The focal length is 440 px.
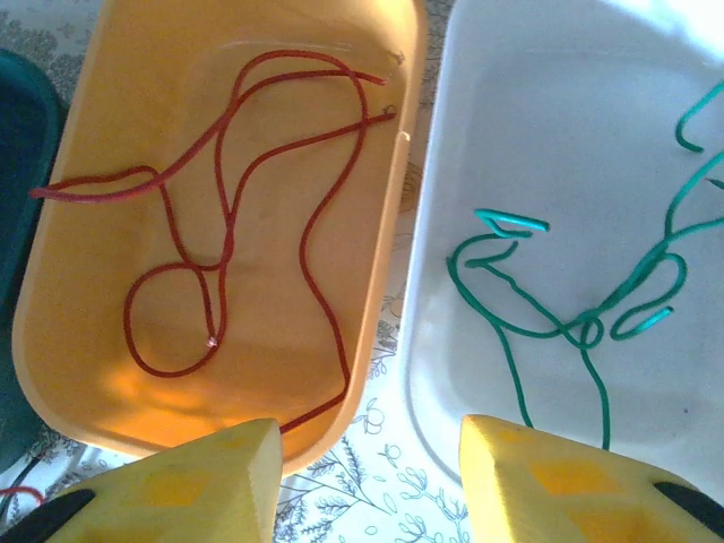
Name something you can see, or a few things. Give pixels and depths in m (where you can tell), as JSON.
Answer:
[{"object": "white tray", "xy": [498, 136], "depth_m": 0.244}, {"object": "orange tray", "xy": [391, 204], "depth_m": 0.183}, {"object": "green cable", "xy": [562, 327]}, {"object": "loose red cable", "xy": [226, 226]}]

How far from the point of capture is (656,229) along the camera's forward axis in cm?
22.8

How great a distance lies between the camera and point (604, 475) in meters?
0.066

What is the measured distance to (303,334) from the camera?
24.3cm

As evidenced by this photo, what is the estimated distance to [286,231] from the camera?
0.827 feet

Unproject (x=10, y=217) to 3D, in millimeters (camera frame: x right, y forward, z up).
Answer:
(-225, 277, 34)

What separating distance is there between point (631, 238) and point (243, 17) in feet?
0.814

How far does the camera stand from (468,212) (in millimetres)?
240

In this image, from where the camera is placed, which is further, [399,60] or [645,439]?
[399,60]

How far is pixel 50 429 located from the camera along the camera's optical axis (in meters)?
0.258

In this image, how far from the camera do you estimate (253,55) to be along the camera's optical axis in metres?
0.269

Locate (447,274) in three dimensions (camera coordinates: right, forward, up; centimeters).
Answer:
(4.4, 23.5, -0.2)

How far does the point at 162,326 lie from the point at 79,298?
0.046m

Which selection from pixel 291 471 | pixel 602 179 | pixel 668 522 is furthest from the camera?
pixel 602 179

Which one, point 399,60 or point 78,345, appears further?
point 399,60

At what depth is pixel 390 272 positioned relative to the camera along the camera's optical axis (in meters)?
0.245

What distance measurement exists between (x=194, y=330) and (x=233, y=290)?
3.3cm

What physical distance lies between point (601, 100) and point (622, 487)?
0.776 ft
